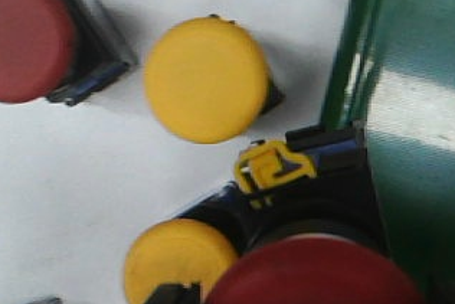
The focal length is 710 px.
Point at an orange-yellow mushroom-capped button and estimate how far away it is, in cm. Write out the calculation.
Pixel: (205, 72)
Edges: (187, 22), (226, 138)
Apparent size = √((226 - 187)² + (138 - 22)²) = 122 px
Physical size ≈ 3.7 cm
Depth = focal length · physical size / apparent size = 710 · 3.7 / 122 = 21.5 cm
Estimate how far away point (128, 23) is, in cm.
28.9
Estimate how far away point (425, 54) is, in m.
0.22
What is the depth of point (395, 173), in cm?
22.2
